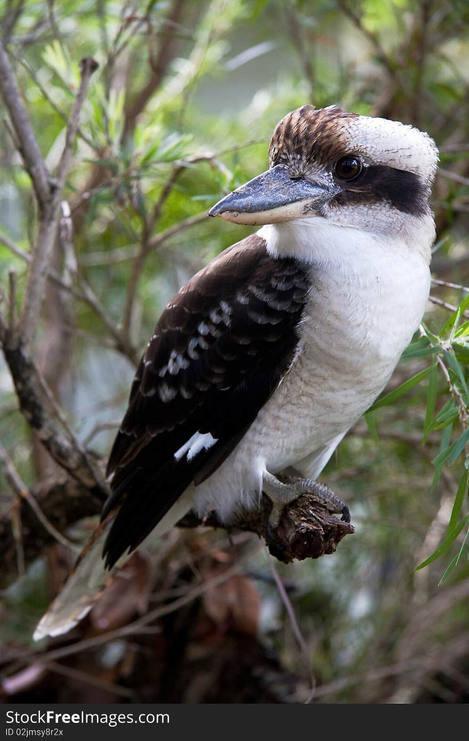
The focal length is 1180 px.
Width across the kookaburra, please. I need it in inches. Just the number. 5.1
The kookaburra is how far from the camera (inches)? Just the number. 27.1
